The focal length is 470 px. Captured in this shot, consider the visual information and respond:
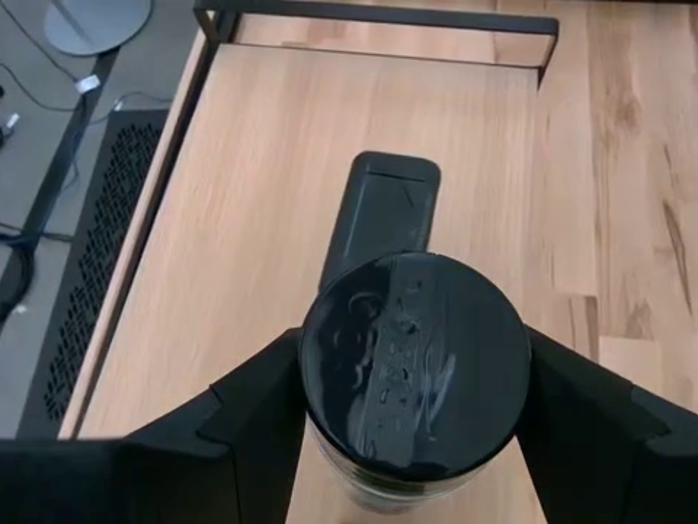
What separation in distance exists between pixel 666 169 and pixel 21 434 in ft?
2.750

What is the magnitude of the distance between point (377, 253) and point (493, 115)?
156mm

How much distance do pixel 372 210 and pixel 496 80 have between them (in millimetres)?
164

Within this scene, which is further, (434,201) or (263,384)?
(434,201)

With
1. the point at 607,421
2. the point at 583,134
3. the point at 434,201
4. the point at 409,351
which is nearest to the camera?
the point at 607,421

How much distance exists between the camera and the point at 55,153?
1590 mm

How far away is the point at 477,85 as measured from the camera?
0.884ft

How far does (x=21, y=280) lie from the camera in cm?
141.7

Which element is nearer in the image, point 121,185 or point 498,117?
point 498,117

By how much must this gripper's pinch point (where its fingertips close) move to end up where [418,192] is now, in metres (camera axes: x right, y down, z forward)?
(0.008, -0.043, 0.045)

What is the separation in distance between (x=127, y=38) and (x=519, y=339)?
2.033 meters

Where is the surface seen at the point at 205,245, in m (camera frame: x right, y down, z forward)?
(-0.075, -0.009, 0.250)

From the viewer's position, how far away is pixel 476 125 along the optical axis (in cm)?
25.9

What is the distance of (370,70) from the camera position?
11.06 inches

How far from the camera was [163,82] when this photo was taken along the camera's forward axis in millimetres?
1667

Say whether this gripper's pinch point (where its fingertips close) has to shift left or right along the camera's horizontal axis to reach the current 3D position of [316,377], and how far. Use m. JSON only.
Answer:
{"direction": "left", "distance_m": 0.020}

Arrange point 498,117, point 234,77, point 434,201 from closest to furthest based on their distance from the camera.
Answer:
point 434,201
point 498,117
point 234,77

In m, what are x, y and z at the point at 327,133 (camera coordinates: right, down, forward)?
(-0.012, -0.073, 0.268)

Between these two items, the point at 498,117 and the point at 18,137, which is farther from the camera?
the point at 18,137

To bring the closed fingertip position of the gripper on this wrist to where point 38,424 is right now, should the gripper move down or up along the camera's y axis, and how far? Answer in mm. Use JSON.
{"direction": "down", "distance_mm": 205}

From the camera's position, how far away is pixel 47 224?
4.869 ft

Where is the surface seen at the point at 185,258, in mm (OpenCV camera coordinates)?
(-85, -2, 248)

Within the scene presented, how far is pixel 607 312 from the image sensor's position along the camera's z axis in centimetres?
35.8

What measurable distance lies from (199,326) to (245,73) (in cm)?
15.7

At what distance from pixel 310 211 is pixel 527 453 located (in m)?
0.182

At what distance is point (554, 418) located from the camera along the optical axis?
78 millimetres

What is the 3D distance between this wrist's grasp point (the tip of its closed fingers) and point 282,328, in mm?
129
